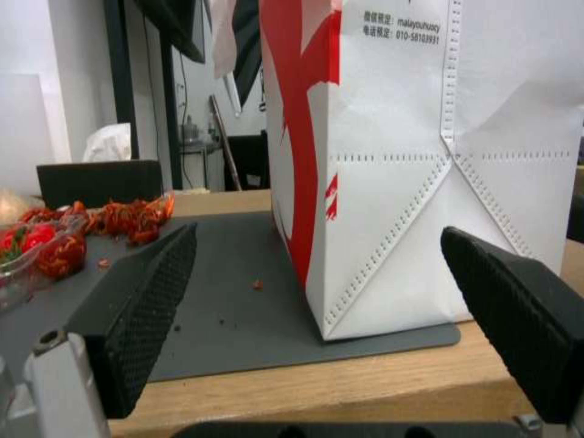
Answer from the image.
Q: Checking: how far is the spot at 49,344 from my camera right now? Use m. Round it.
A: Somewhere near 0.07 metres.
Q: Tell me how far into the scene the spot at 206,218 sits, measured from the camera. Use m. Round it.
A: 0.54 metres or so.
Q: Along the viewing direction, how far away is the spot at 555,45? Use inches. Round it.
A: Roughly 8 inches from the viewpoint.
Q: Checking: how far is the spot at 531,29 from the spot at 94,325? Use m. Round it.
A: That's roughly 0.27 metres.
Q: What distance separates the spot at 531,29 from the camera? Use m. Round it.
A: Roughly 0.20 metres from the viewpoint.
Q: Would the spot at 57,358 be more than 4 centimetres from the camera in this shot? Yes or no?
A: Yes.
